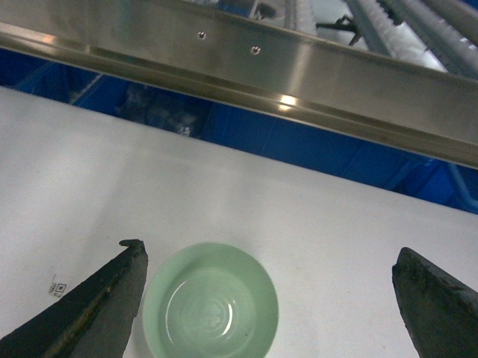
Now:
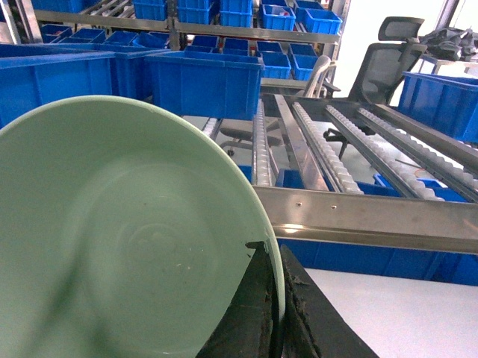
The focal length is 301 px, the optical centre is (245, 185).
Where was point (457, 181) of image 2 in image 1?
[465, 64]
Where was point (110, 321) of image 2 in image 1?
out of view
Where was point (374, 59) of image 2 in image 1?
out of view
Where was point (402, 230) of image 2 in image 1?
[356, 106]
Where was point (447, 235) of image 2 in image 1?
[418, 123]
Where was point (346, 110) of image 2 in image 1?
out of view
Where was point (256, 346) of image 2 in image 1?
on the gripper
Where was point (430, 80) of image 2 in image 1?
out of view
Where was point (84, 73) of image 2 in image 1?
out of view
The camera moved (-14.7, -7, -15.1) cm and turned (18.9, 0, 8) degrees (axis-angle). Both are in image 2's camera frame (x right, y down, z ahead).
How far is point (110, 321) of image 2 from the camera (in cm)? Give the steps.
Match in image 1: out of view, so can't triangulate
Depth by eye ≈ 13.2 cm
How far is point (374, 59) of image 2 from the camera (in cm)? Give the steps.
Match in image 1: out of view, so can't triangulate
Depth by eye ≈ 187.6 cm
